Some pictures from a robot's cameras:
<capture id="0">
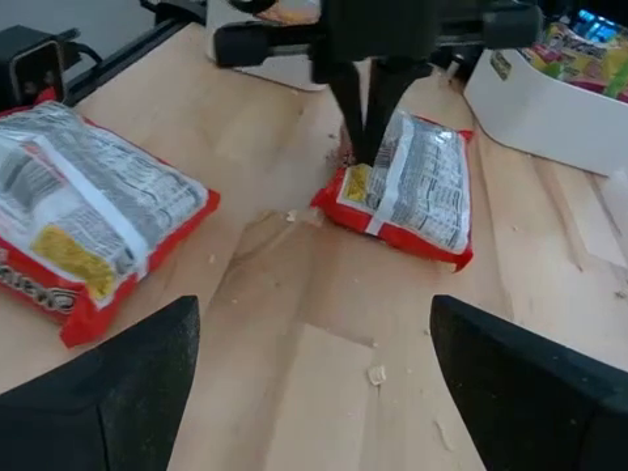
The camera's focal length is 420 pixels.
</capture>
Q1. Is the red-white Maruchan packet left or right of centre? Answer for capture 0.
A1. left

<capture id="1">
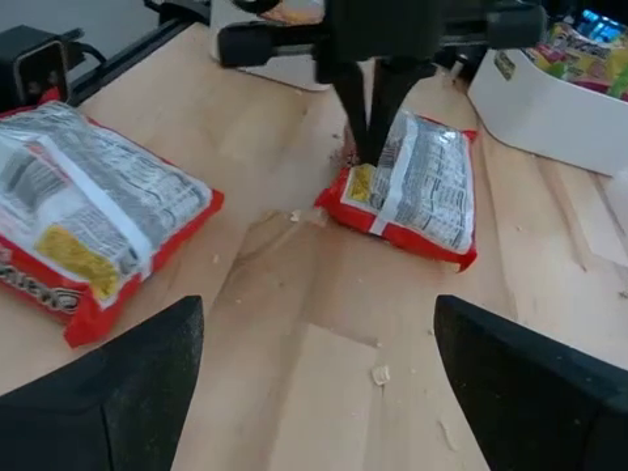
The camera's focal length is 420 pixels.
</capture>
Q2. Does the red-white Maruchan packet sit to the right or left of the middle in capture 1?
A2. left

